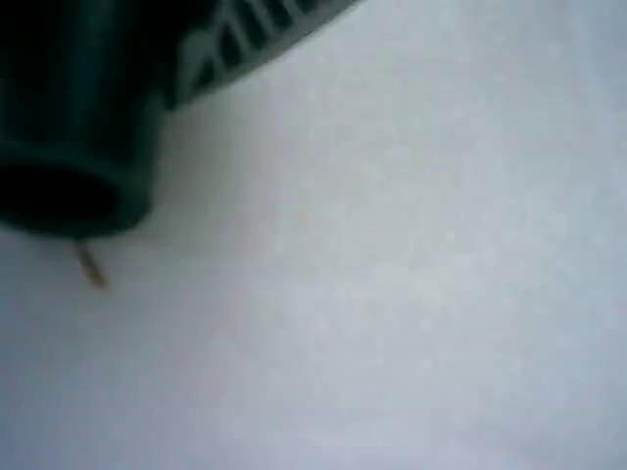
So how far away from us is the point at (212,123) in this picture in cm? Answer in a sentence.

The depth is 11.4 centimeters.

Work out how far the point at (222,212) is from the point at (212,123). (Unit: cm) Tell me briefly.

Looks like 2.5 centimeters.

does the point at (222,212) exceed 20 centimeters in distance from the camera
(yes/no)

no

Find the distance between the point at (213,139) and the camera. (Unit: cm) Answer in a sentence.

The camera is 11.6 centimeters from the point at (213,139).

What's the depth of the point at (486,64) in this frame in cm? Answer in a sentence.

I'd estimate 11.1 centimeters.

